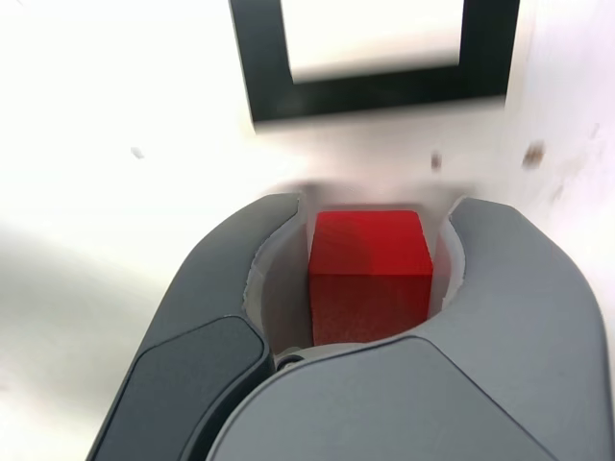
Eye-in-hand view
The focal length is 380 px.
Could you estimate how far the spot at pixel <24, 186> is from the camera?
Somewhere near 0.172 metres.

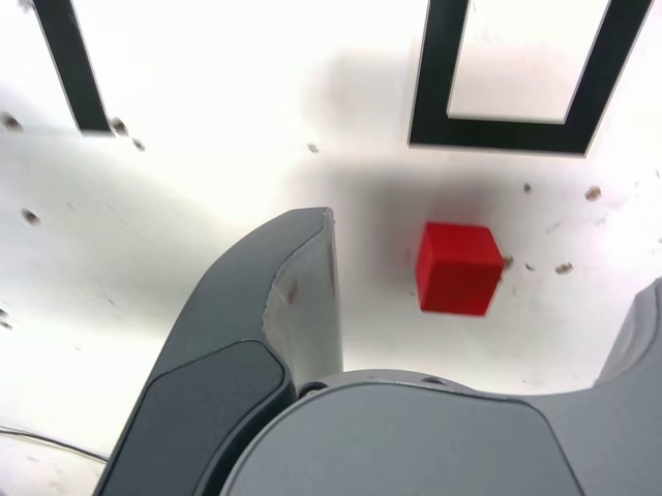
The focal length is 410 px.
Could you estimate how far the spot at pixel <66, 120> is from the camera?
Somewhere near 0.227 metres.

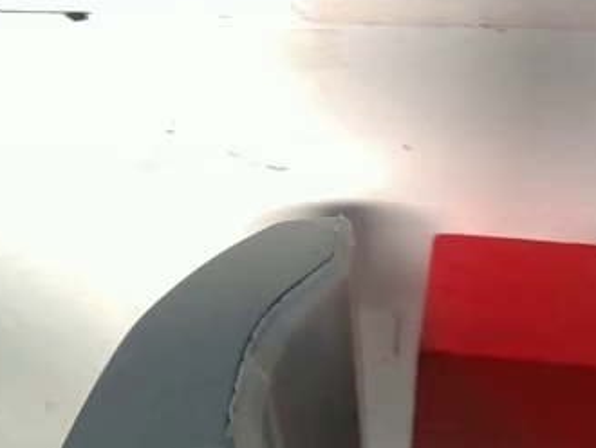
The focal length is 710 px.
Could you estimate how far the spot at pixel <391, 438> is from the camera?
Somewhere near 0.177 metres.

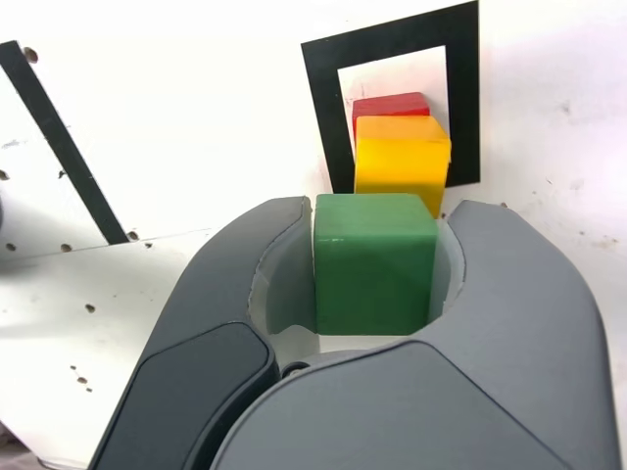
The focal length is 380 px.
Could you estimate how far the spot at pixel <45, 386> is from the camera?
Somewhere near 0.424 metres.

